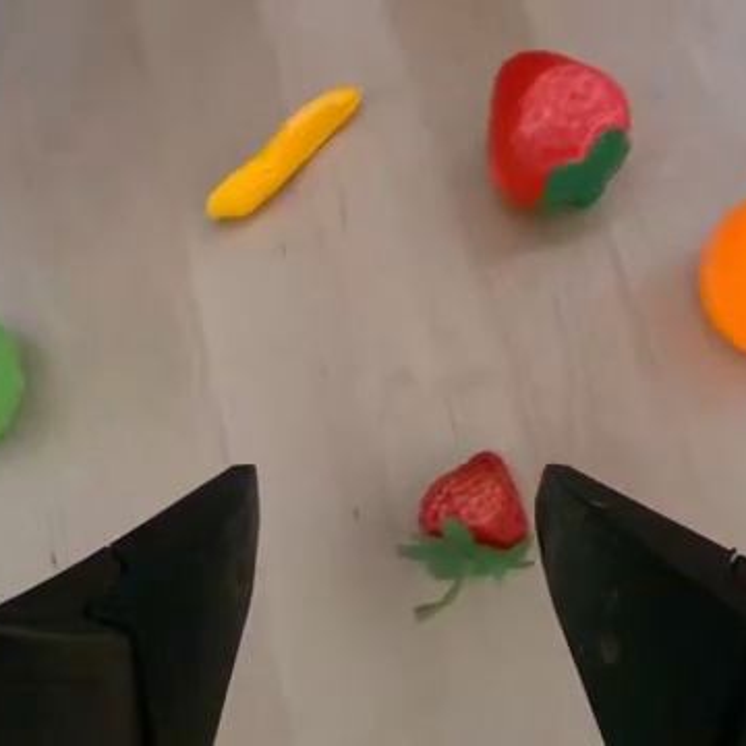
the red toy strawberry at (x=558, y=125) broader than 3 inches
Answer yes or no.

no

